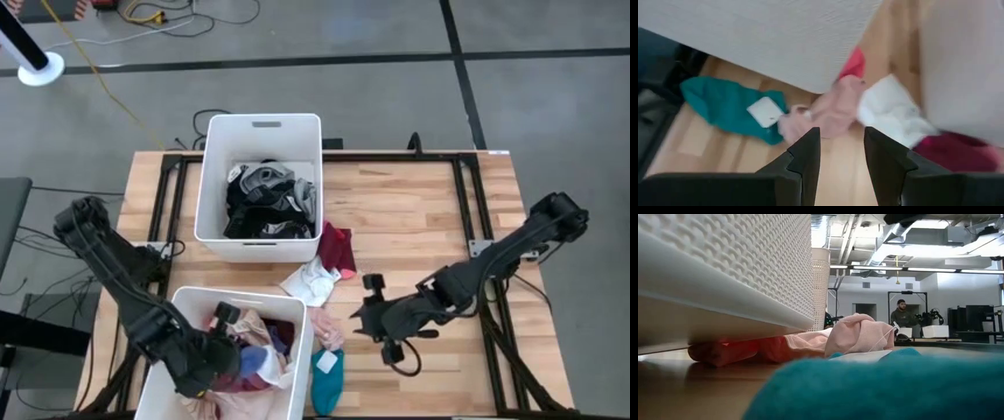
**Question:** If I wanted my jaws lined up with the pink garment at pixel (829, 111), how far would I slide sideways in millimetres?
**Answer:** 1 mm to the left.

**Question:** How much does the wrist need to advance for the fingertips to be even with the white tag at pixel (765, 111) in millimetres?
**Answer:** 155 mm.

**Question:** How far past the fingertips, in the pointing direction, is the pink garment at pixel (829, 111) in millimetres?
**Answer:** 169 mm.

